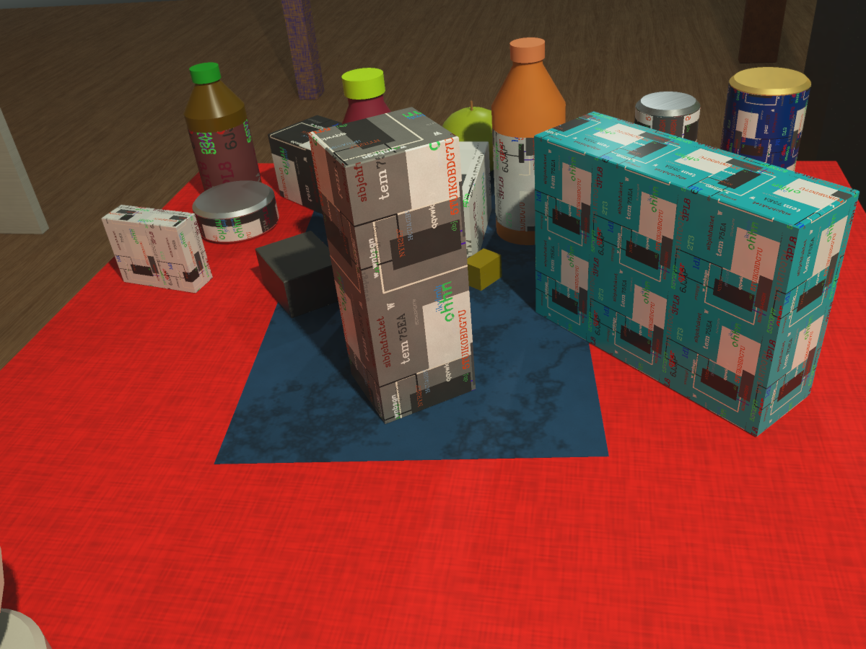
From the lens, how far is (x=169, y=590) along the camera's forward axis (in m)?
0.459

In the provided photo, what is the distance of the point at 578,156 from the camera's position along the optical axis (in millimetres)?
545

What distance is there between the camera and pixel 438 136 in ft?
1.559

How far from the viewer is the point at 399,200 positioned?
0.476 metres

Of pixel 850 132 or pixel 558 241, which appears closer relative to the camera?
pixel 558 241

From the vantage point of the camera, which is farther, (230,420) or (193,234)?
(193,234)

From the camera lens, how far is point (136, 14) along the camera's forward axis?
5042 mm

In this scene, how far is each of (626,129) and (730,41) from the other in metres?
3.406

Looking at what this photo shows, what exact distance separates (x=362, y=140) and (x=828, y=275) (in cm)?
29.7

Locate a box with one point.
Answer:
(398, 257)

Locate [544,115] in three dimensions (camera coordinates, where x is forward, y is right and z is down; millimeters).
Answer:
(685, 97, -182)

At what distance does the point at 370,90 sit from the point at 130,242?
0.301 metres

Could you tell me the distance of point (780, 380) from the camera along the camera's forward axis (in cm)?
50.6

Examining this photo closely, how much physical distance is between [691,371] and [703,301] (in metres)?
0.059

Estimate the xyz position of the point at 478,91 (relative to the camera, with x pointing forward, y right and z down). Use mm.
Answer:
(3277, 187, -969)

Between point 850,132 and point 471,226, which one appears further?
point 850,132

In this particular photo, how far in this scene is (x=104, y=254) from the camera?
2.350 m

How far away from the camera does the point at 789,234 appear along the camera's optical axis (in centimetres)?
43.8
